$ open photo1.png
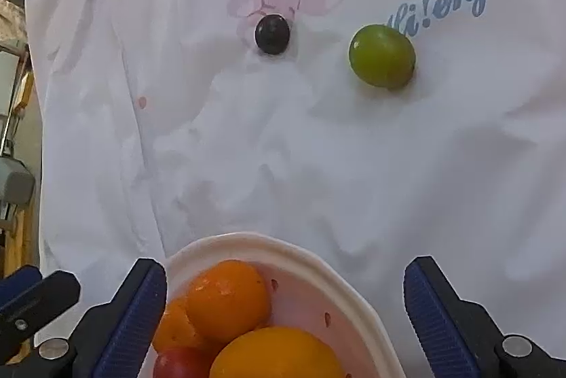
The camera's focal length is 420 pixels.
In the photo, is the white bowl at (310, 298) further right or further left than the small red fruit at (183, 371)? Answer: right
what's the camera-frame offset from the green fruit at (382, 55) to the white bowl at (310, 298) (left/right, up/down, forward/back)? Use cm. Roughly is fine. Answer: left: 3 centimeters, then down: 12 centimeters, then forward: 0 centimeters
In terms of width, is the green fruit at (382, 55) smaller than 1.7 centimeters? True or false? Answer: false
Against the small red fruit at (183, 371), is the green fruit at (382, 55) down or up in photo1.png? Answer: up
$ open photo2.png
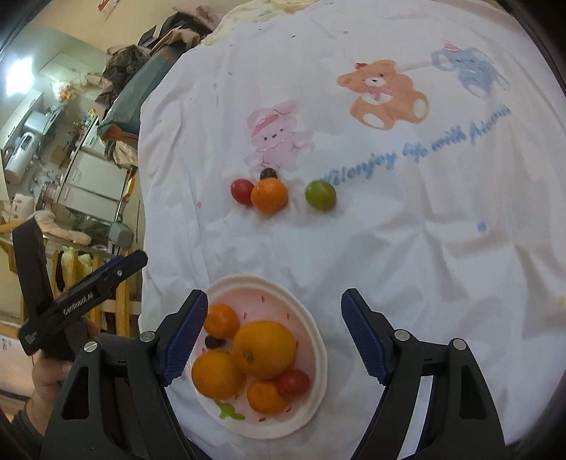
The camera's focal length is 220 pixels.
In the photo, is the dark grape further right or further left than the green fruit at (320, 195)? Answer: left
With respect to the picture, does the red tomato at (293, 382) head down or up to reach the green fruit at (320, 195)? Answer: up
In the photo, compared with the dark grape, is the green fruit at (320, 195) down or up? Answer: up
